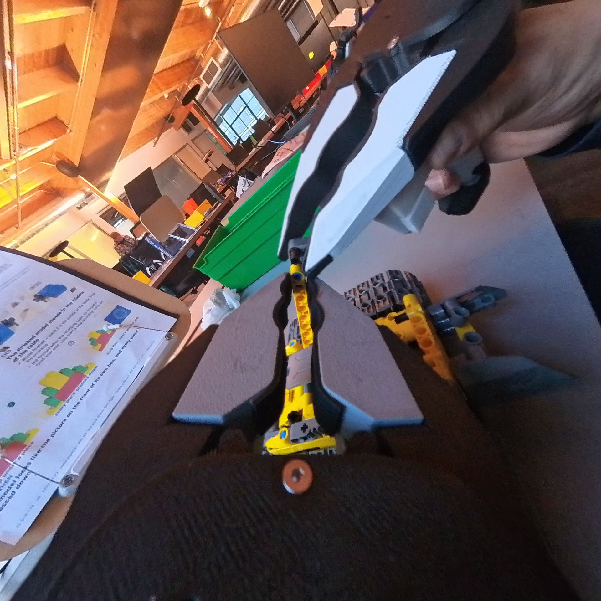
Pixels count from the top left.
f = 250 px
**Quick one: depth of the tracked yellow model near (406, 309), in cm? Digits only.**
14.8

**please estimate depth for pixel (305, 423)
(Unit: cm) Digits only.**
13.4

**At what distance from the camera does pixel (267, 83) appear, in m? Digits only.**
1.059

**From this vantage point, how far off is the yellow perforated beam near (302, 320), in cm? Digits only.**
14.5

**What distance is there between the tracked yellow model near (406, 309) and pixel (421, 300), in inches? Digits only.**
0.9

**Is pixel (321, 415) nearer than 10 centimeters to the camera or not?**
yep

